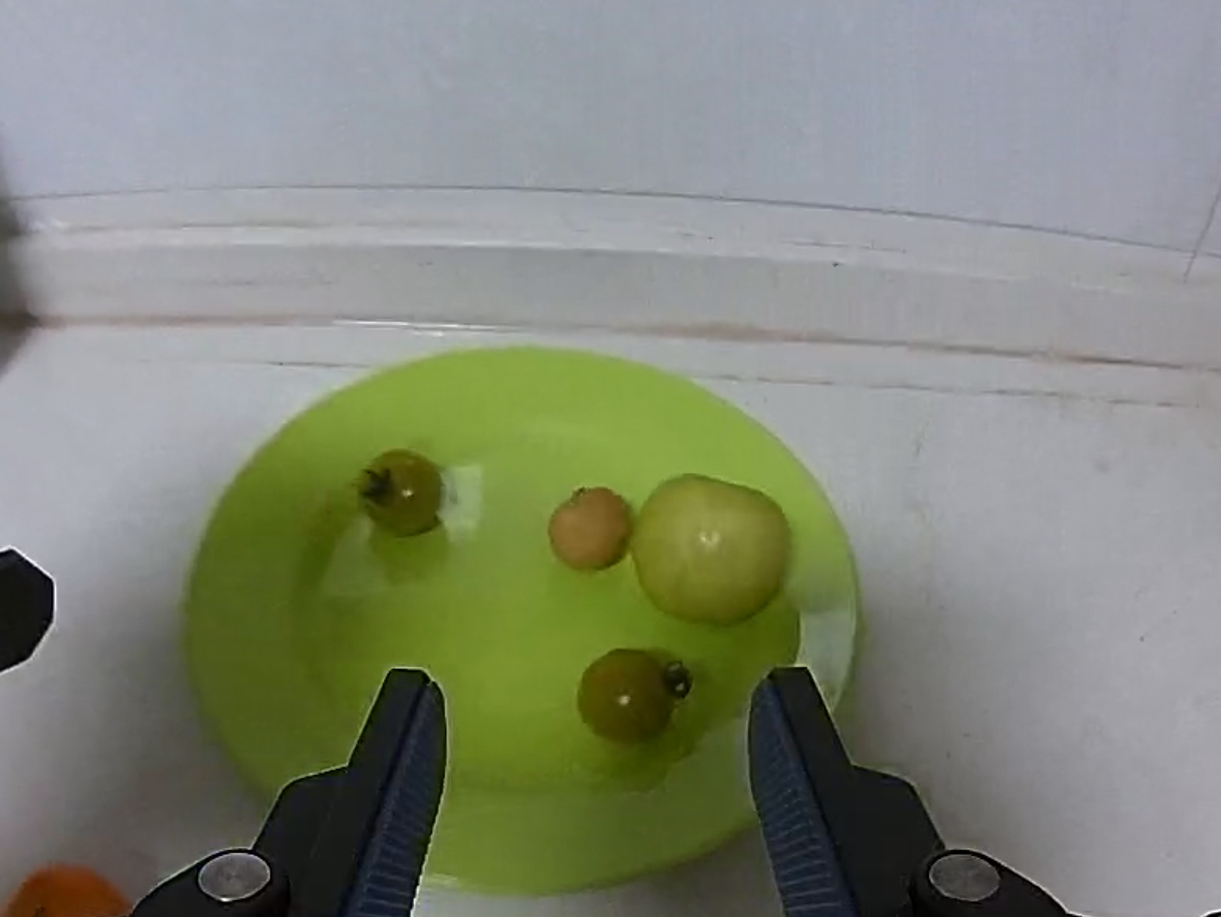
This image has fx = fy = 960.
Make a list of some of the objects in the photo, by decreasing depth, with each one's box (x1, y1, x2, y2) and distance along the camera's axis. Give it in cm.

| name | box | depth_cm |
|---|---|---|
| small brown longan | [548, 487, 632, 572] | 31.9 |
| green plate | [184, 348, 859, 894] | 30.5 |

